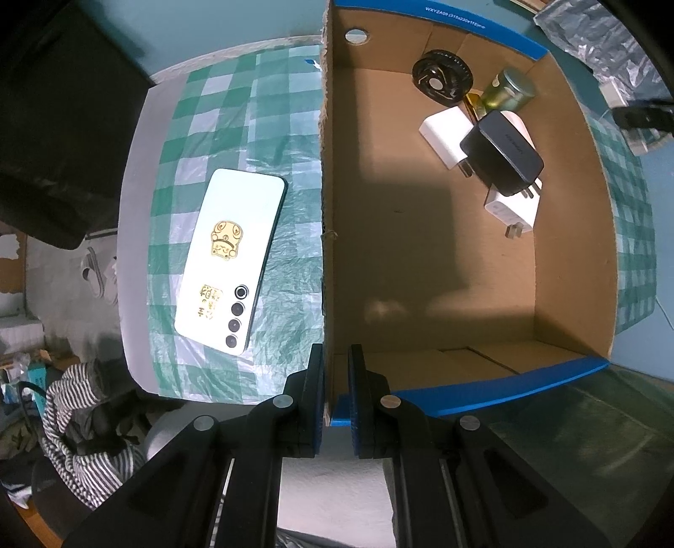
Estimate, in the real 3D scene, the distance from the spot at pixel [423, 326] to the spot at pixel [143, 309]. [millimetres]
Answer: 273 mm
Where along the depth axis is the spot at pixel [140, 366], counting from the camera in millimetres?
Answer: 211 mm
Find the distance between the spot at pixel [143, 309] and the camera. [millimetres]
Answer: 211 mm
Using depth, how far is the spot at pixel [214, 152] from the spot at pixel [468, 175] in millimetres?
Answer: 249 mm
Give me the depth of the spot at pixel [346, 84]. [millimetres]
Answer: 209 mm
